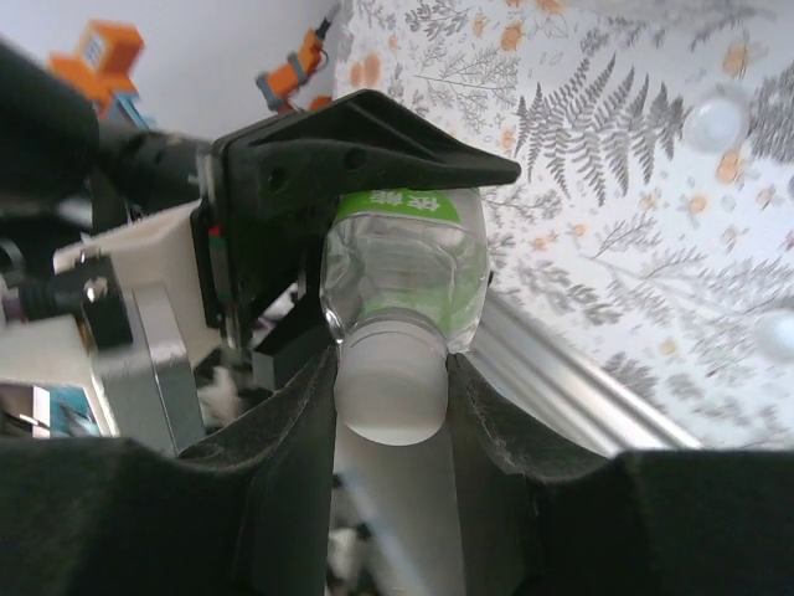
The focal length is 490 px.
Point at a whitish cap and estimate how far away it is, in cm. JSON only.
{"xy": [388, 391], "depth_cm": 12.9}
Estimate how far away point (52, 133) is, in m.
0.171
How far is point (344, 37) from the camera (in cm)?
64.0
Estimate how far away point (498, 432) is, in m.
0.084
